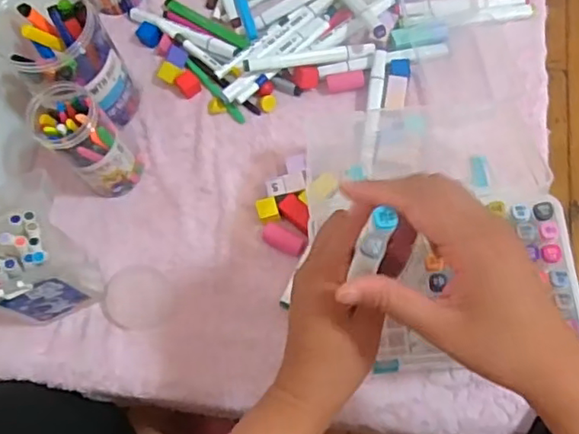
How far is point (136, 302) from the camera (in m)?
0.57
